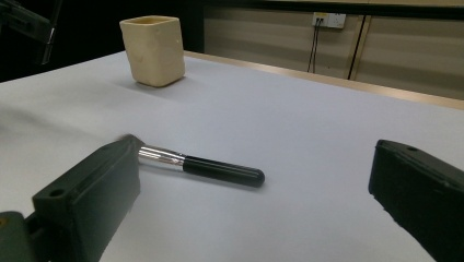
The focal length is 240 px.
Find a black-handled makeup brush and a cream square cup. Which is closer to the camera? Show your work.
Black-handled makeup brush: at (203, 165), depth ≈ 23.3 cm
Cream square cup: at (152, 49), depth ≈ 39.0 cm
Comparison: 23.3 < 39.0
Closer to the camera: black-handled makeup brush
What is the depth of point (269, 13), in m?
1.46
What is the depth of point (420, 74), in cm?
123.2
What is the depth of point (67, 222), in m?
0.06
